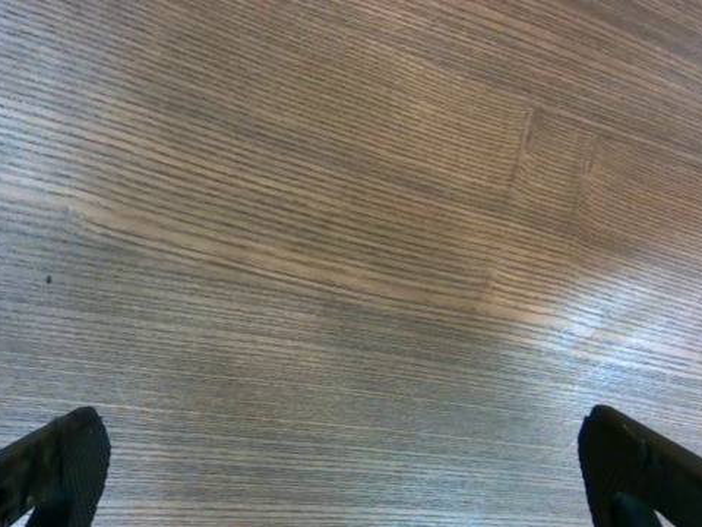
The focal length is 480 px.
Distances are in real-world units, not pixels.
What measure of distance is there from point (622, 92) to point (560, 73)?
0.035 m

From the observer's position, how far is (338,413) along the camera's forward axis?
0.192m

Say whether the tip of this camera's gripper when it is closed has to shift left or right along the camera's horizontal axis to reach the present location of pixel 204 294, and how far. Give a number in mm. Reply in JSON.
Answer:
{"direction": "left", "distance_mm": 52}

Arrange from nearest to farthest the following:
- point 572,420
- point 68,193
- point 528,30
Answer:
point 68,193 < point 528,30 < point 572,420

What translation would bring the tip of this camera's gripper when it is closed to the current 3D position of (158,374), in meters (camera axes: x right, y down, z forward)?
(-0.067, 0.006, 0.075)

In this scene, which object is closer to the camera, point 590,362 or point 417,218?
point 417,218

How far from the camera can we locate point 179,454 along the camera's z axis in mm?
174

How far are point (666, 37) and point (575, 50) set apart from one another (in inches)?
2.12

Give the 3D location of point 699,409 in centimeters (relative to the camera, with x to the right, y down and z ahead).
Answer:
(18.6, 7.8, 25.3)

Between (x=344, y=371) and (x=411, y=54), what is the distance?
0.423 ft

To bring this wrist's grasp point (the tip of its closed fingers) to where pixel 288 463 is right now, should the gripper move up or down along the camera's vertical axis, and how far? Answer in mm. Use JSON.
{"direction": "down", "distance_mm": 45}

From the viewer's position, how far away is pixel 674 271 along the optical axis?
23.9 cm

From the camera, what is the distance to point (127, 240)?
0.163m

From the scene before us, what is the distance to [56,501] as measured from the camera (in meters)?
0.081

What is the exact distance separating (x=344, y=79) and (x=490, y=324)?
0.119 meters

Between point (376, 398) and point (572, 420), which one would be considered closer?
point (376, 398)

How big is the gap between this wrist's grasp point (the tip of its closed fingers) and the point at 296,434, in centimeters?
10.0

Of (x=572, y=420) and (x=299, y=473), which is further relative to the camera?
(x=572, y=420)

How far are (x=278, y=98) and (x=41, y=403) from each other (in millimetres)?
135

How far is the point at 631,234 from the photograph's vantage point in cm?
22.9

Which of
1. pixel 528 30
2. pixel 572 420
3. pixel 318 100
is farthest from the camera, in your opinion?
pixel 572 420

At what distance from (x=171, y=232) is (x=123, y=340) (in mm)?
42

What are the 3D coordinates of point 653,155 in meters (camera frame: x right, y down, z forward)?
(0.146, -0.052, 0.229)

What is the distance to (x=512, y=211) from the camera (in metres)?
0.208

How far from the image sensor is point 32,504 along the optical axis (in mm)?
73

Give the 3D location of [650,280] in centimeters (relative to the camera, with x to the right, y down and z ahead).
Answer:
(14.8, 0.8, 23.5)

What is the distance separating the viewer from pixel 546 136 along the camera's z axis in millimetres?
211
